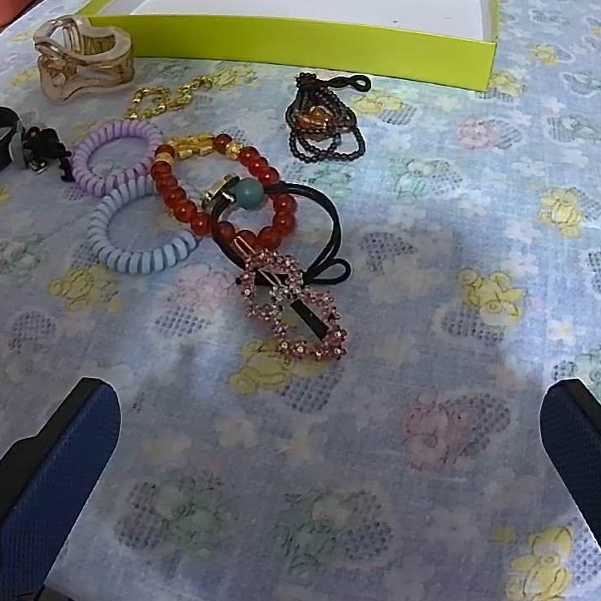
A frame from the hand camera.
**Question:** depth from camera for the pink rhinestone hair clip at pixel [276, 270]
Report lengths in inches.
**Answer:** 7.5

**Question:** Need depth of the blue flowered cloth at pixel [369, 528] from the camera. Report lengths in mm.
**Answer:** 138

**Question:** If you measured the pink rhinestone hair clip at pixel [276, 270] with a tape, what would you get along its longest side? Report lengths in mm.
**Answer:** 50

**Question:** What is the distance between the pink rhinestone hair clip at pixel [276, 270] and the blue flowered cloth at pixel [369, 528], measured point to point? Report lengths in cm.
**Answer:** 9.8

